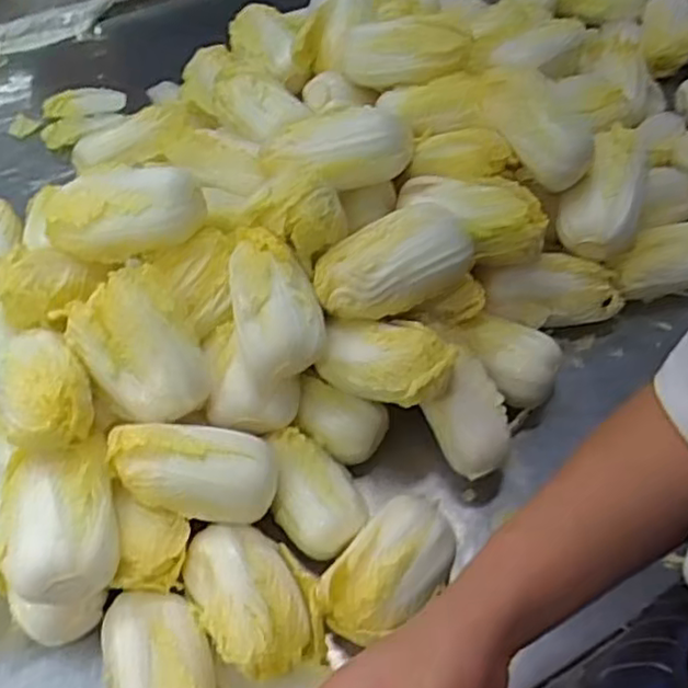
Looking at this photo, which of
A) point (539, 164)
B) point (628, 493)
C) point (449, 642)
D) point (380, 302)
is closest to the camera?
point (449, 642)

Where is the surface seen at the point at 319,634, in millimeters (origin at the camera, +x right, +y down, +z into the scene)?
(-19, 228, 574)

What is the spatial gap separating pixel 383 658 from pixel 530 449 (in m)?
0.391

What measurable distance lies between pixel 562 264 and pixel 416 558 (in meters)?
0.355

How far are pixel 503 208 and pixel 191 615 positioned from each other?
1.494ft

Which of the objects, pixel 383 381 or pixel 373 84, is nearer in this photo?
pixel 383 381

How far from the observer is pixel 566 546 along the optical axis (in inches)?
14.98

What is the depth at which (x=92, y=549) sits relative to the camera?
531 mm

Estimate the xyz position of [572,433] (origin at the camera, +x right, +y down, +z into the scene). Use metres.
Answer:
(0.225, 0.088, 0.723)

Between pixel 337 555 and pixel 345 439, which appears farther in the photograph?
pixel 345 439

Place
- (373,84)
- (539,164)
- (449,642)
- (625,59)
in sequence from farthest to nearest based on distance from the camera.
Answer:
(625,59) > (373,84) > (539,164) > (449,642)

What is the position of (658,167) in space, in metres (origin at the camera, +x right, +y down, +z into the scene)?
(0.374, -0.210, 0.871)

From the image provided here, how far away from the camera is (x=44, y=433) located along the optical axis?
55.3 cm

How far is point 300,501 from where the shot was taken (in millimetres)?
611

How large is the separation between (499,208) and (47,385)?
0.432 metres

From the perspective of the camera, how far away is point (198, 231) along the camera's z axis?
2.171 ft

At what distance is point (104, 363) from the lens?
0.592 m

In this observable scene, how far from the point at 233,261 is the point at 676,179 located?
0.540m

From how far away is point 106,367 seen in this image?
1.945 ft

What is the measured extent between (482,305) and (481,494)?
7.11 inches

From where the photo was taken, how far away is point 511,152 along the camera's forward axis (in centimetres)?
74.9

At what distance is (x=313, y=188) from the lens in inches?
24.06

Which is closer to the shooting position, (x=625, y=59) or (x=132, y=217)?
(x=132, y=217)
